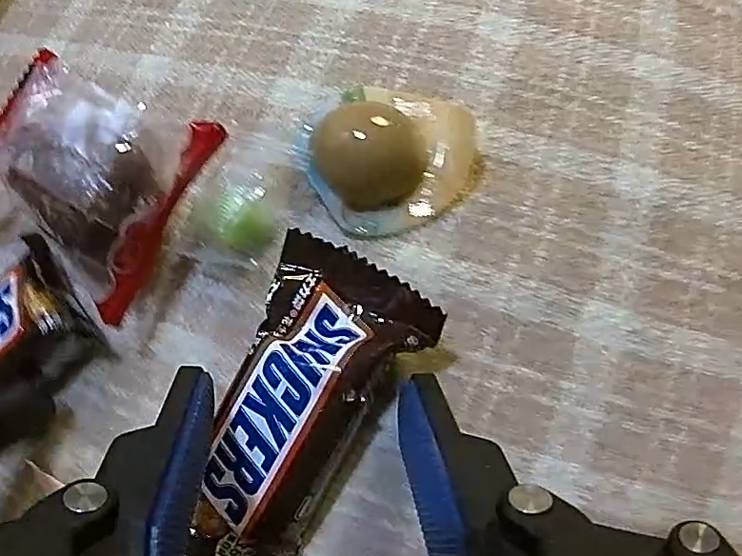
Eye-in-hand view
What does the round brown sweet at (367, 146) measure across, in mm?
26 mm
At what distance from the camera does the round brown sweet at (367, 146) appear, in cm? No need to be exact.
14 cm
